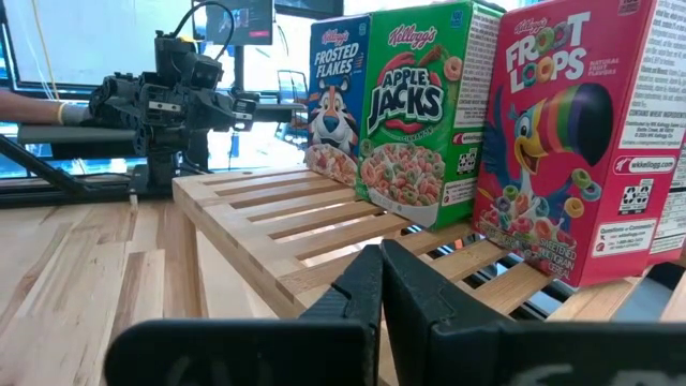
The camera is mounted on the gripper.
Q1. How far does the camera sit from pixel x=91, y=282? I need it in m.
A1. 0.404 m from the camera.

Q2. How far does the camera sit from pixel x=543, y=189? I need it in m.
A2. 0.162 m from the camera.

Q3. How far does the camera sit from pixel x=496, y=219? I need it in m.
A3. 0.188 m from the camera.

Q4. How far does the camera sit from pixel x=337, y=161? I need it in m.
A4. 0.275 m from the camera.

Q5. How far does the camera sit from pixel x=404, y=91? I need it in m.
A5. 0.199 m from the camera.

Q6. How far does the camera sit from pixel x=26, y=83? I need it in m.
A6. 2.465 m from the camera.

